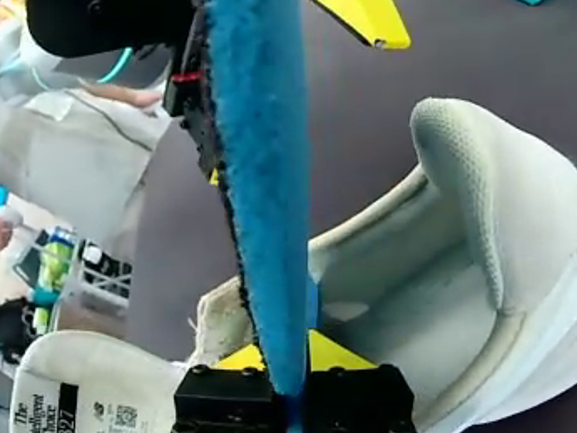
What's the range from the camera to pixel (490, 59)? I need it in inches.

7.9 in

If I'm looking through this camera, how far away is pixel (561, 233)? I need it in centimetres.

6.4 cm

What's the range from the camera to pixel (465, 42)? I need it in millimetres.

224 mm

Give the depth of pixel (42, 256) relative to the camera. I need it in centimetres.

169.9 cm

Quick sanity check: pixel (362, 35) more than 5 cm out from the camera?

Yep

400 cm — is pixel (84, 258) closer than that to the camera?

Yep

